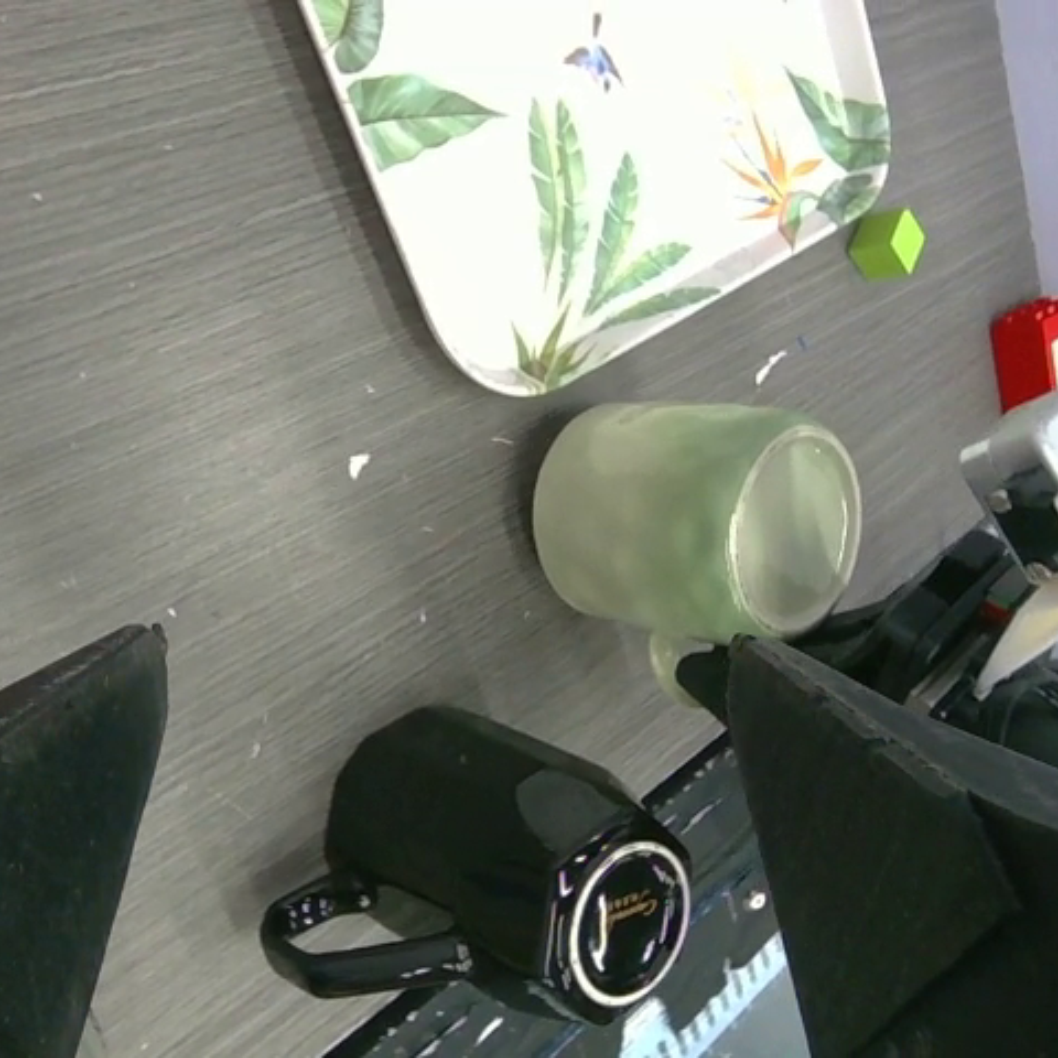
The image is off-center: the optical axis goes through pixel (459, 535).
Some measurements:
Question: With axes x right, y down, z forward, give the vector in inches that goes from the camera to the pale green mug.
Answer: (3.1, -0.4, 12.3)

